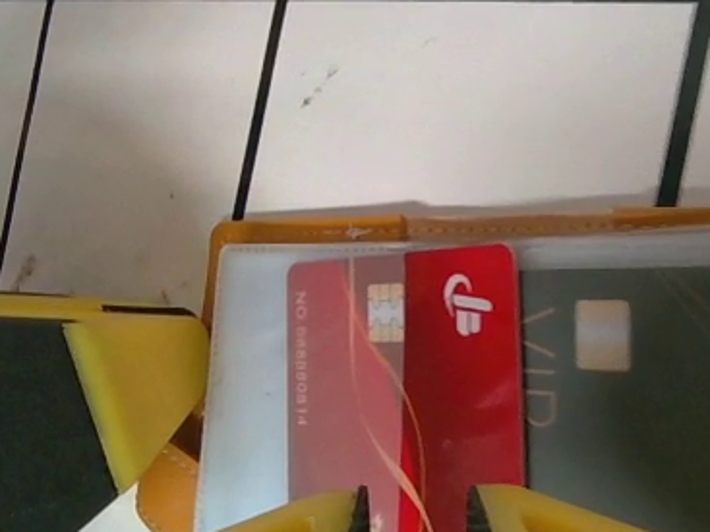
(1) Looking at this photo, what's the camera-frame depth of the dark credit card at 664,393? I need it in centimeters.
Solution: 11.6 cm.
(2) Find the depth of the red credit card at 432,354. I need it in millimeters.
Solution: 137 mm.
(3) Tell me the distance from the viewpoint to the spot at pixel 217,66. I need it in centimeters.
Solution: 19.6 cm.
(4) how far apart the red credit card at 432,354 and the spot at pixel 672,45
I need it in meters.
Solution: 0.069 m.
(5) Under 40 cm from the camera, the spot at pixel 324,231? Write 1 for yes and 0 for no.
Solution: 1
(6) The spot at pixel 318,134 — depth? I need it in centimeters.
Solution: 17.5 cm.
